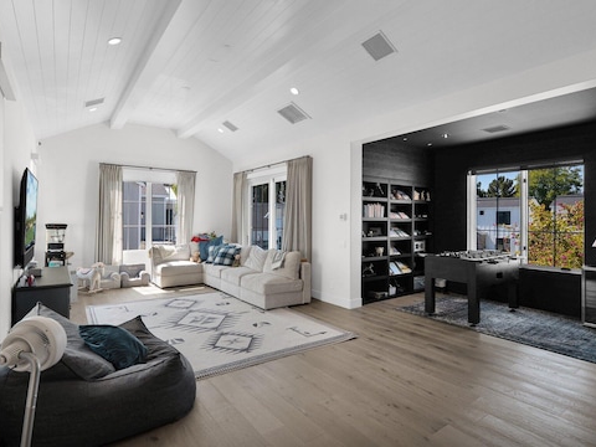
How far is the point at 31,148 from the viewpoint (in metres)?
5.12

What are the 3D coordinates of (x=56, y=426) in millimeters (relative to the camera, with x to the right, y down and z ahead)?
(-1283, 1082, 2047)

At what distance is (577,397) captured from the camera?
261 cm

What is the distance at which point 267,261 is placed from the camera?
6.28 metres

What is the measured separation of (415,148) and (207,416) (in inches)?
217

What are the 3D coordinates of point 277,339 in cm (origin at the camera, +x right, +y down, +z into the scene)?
(-21, 124, 399)

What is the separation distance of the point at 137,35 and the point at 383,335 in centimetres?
382

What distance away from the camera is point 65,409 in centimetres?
207

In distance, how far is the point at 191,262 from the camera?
7393mm

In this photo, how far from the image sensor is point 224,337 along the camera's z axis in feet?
13.4

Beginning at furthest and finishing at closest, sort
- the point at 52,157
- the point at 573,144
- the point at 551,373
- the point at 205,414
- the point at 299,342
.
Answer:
1. the point at 52,157
2. the point at 573,144
3. the point at 299,342
4. the point at 551,373
5. the point at 205,414

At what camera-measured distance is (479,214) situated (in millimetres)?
6165

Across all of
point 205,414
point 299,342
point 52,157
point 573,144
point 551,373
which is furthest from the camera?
point 52,157

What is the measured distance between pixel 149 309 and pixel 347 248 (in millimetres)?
2917

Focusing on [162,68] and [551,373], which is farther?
[162,68]

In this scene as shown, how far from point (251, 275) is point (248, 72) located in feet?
9.67

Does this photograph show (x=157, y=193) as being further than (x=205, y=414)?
Yes

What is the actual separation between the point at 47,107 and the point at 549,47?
5584 millimetres

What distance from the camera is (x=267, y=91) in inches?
212

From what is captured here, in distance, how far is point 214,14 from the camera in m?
3.25

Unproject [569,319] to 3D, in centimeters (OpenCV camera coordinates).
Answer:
(347, 123, 462)

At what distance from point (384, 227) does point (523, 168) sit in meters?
2.26

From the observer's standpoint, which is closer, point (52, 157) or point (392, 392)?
point (392, 392)
